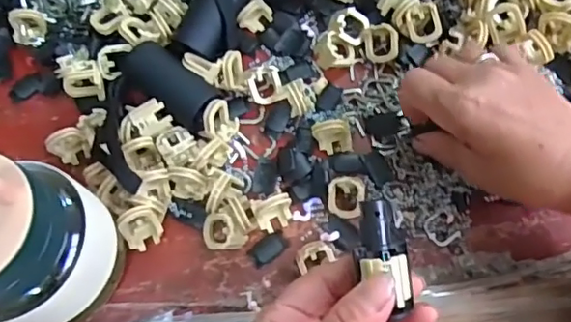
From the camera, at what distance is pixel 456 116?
0.906 feet

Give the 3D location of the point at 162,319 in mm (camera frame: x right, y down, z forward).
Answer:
(-68, 88, 319)

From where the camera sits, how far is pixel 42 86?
0.373m

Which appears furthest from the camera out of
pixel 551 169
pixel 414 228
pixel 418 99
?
pixel 414 228

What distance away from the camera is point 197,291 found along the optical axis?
0.328 meters

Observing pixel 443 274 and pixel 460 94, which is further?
pixel 443 274

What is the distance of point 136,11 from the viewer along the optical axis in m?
0.368

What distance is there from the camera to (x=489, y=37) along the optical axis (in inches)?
13.40

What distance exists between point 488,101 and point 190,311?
200 millimetres

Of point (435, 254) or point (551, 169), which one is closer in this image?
point (551, 169)

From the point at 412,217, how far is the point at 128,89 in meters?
0.192

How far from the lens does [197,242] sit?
13.21 inches

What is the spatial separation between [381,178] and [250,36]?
0.134 m

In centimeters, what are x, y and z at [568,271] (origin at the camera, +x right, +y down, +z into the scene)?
(16.0, 6.2, 30.9)

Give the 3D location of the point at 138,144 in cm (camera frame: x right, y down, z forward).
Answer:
(-8.9, -1.0, 33.8)

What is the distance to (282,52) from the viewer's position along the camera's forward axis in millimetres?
371

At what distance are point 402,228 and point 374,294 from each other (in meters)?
0.102

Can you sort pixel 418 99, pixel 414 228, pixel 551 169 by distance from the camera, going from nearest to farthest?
1. pixel 551 169
2. pixel 418 99
3. pixel 414 228

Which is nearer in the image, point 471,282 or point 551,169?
point 551,169

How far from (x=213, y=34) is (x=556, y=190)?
0.222 m

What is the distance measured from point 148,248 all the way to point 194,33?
0.137m

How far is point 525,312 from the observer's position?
0.292 m

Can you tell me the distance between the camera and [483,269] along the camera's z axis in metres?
0.317
